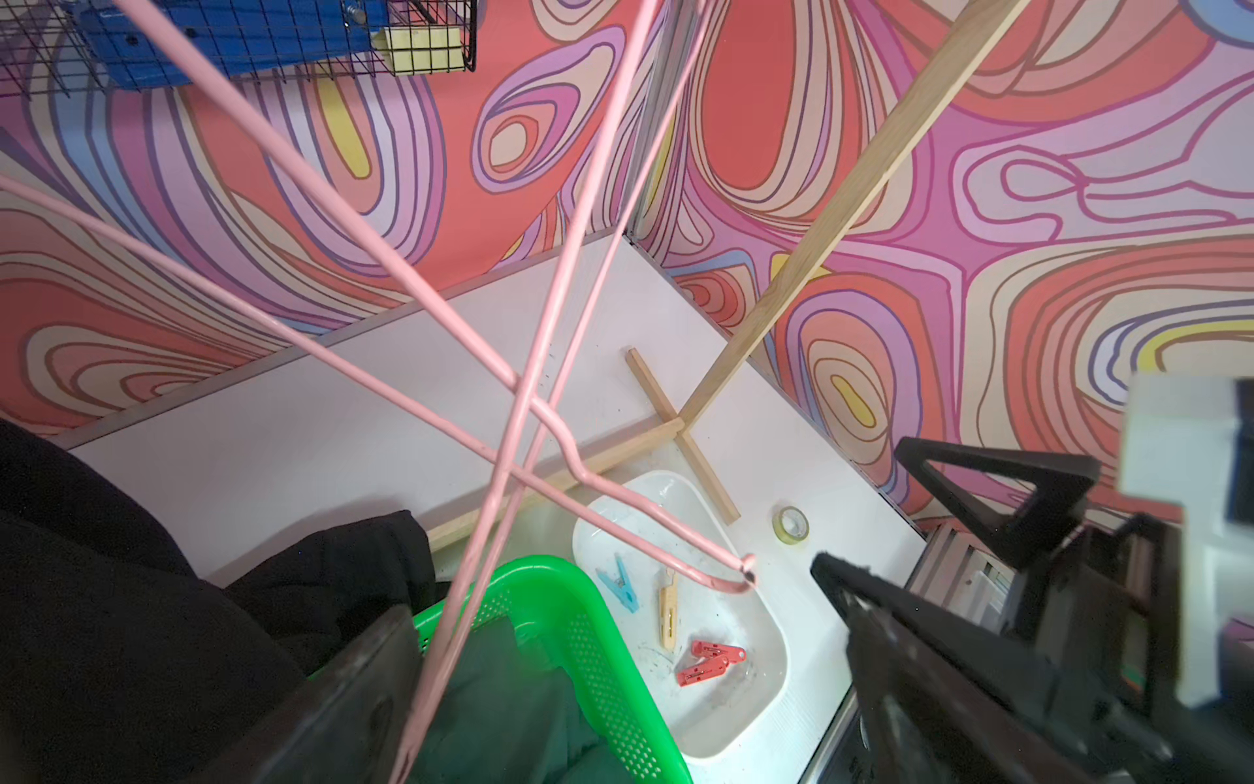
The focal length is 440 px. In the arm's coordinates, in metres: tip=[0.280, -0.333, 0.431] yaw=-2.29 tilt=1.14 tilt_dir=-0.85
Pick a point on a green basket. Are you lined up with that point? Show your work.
Green basket: pixel (542, 589)
Spot straight below the gripper: (518, 717)
Gap right in the picture ~ 0.008 m
Gap up in the picture ~ 0.094 m
Picture right, in the arm's axes = (cos(yaw), sin(yaw)) = (cos(-2.29), sin(-2.29)) = (-0.659, -0.752)
Picture up, in the arm's axes = (-sin(yaw), cos(yaw)) = (0.752, -0.659)
Move = gap right * picture right + gap up * picture up = 0.008 * (-0.659, -0.752) + 0.094 * (0.752, -0.659) = (0.065, -0.068) m
New position = tip + move = (0.280, -0.333) + (0.065, -0.068) = (0.345, -0.401) m
Length of the move = sqrt(0.065**2 + (-0.068)**2) = 0.094 m
Lined up (within 0.02 m)? 0.094 >= 0.02, so no
